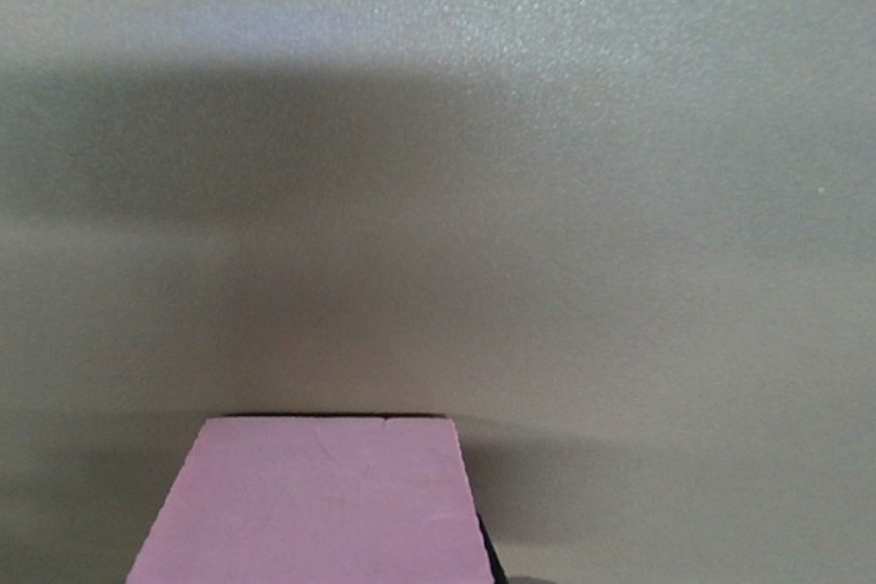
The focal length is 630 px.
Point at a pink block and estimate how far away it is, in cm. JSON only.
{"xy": [311, 562], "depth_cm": 10.8}
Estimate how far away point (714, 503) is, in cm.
16.4
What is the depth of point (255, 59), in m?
0.131
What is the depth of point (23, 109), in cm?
13.5
